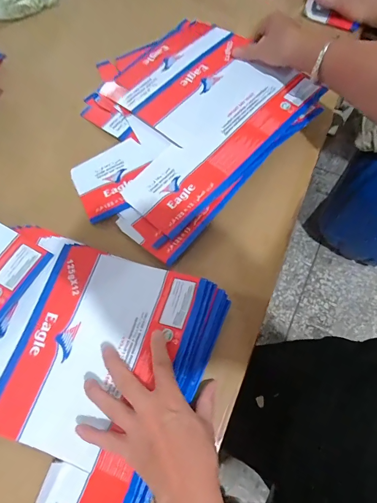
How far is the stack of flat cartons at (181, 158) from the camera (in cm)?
50.0
